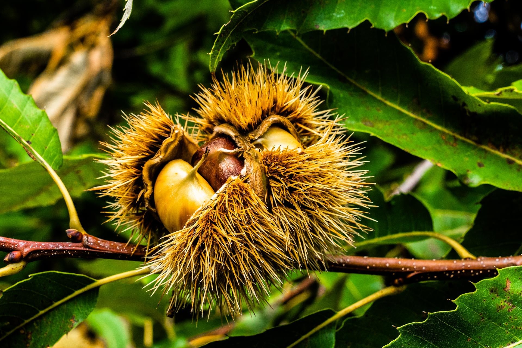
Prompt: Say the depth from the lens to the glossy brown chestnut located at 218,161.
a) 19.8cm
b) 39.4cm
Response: a)

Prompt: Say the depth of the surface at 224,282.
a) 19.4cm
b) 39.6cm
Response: a)

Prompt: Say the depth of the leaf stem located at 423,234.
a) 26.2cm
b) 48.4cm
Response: a)

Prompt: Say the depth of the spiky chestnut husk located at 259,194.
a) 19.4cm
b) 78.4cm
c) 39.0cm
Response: a)

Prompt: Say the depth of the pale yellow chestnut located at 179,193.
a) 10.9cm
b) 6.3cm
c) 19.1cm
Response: c)

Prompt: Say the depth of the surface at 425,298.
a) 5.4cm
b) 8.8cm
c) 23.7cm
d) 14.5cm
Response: c)

